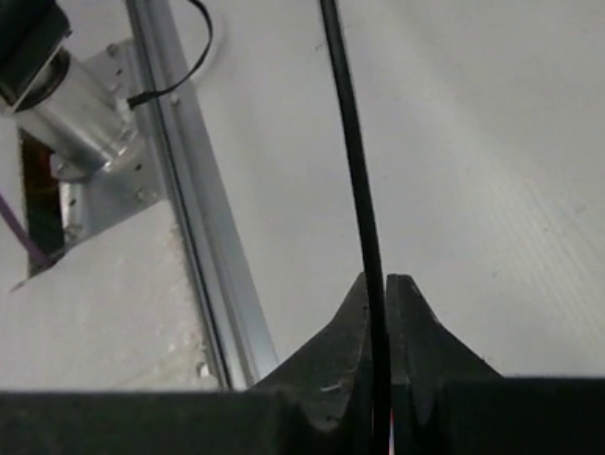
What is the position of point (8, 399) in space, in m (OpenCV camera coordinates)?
(-0.016, 0.010, 0.037)

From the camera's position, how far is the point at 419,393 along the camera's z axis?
76 mm

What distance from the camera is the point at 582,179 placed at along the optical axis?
0.36m

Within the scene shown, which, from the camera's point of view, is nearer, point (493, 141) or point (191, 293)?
point (493, 141)

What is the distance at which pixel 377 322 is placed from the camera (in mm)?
110

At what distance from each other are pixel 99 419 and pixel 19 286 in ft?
1.69

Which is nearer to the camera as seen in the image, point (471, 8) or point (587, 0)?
point (587, 0)

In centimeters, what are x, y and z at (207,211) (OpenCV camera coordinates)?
(-6.9, -1.2, 46.9)

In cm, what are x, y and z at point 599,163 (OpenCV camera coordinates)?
(18.4, -3.9, 35.9)

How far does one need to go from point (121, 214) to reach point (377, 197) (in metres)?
0.20

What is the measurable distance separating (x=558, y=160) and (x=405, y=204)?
0.10 meters

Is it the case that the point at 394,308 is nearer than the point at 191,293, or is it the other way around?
the point at 394,308

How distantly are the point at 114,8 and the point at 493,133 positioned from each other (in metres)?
0.41

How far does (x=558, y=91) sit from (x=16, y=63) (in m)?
0.36

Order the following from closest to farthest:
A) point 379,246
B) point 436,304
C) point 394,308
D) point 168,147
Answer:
point 394,308, point 436,304, point 379,246, point 168,147

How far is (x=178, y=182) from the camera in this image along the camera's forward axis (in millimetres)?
495

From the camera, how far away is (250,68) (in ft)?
1.72

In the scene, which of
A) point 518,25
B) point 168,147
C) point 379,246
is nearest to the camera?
point 379,246

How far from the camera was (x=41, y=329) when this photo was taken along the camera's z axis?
1.565ft

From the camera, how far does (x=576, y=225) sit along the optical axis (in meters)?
0.35

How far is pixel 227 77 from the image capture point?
0.53 m

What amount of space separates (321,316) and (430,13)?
0.26 meters

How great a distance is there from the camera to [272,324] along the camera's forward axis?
1.325 feet
